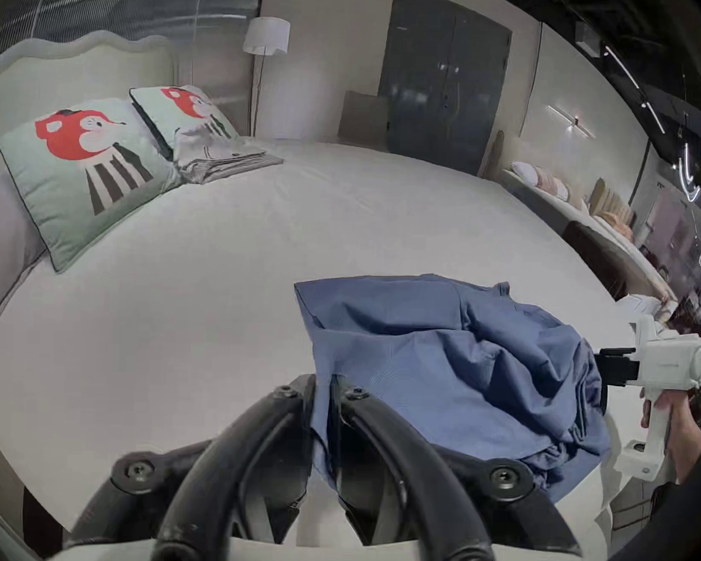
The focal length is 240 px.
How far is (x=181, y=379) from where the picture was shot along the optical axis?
0.608 feet

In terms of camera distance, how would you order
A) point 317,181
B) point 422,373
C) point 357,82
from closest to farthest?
point 422,373 < point 317,181 < point 357,82

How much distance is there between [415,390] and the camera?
20.3 centimetres

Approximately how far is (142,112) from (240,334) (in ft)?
2.895

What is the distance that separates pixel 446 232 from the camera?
1.707ft

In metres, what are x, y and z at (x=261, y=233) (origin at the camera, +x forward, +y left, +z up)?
(0.386, 0.150, 0.079)

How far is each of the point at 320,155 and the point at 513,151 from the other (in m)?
2.683

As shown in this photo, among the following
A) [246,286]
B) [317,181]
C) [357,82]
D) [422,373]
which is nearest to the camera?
[422,373]

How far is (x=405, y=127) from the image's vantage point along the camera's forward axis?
2.344 meters

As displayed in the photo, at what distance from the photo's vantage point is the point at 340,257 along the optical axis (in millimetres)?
374

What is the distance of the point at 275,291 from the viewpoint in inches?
11.68

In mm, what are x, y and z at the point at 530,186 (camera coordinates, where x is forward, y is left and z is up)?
(1926, -1845, 925)

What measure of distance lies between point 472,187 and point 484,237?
0.551m

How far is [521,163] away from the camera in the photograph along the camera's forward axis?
217.7 centimetres

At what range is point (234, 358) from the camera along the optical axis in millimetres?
217

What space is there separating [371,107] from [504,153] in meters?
1.765

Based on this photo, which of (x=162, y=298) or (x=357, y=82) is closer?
(x=162, y=298)

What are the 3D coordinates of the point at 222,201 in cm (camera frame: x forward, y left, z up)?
(46.1, 27.7, 17.3)

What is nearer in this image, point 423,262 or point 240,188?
point 423,262

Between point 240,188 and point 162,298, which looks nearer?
point 162,298

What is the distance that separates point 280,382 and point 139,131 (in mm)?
933

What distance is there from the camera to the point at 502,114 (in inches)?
83.64

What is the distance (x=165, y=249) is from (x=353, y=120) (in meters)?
1.839
